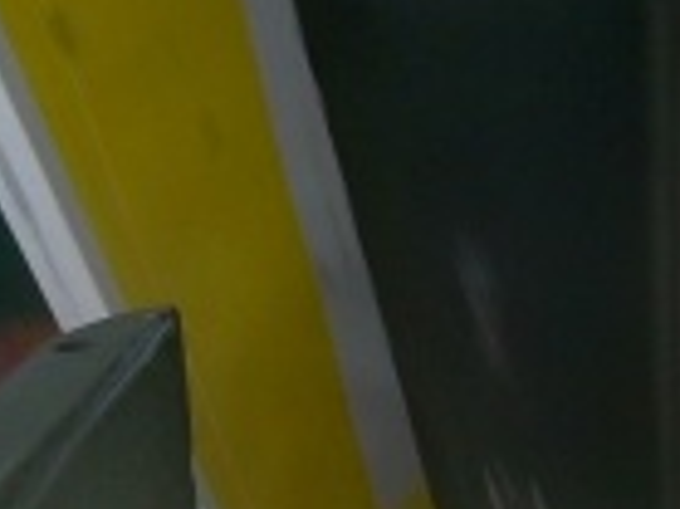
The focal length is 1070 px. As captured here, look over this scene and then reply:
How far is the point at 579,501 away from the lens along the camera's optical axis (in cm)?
14.8

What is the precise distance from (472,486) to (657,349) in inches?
1.74

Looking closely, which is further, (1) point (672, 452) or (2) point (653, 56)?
(1) point (672, 452)

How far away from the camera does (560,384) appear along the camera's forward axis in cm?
13.6

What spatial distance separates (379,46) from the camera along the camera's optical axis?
0.386ft

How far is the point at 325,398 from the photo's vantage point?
0.715 feet

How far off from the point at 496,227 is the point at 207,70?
6.2 centimetres

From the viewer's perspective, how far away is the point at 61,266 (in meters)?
0.17

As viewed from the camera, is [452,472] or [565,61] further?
[452,472]

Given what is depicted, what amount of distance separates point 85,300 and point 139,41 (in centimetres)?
4.1

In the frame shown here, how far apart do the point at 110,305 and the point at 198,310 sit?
0.70 inches

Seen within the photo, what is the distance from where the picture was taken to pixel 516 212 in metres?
0.12

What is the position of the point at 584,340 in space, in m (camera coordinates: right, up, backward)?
(0.031, -0.011, -0.130)

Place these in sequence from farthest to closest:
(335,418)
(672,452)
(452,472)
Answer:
(335,418) > (452,472) > (672,452)

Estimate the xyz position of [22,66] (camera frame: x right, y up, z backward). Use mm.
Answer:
(-40, 24, -146)

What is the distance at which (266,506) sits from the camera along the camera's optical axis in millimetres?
216

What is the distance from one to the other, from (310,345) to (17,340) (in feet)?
0.17

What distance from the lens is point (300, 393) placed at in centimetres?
21.1

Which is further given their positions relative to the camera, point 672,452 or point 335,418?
point 335,418

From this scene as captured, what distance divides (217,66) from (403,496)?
12.7cm

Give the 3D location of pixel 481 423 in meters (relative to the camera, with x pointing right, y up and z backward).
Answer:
(0.020, -0.024, -0.148)

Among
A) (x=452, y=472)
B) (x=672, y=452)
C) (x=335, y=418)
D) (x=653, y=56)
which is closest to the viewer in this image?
(x=653, y=56)

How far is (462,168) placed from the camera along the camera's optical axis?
0.12 m
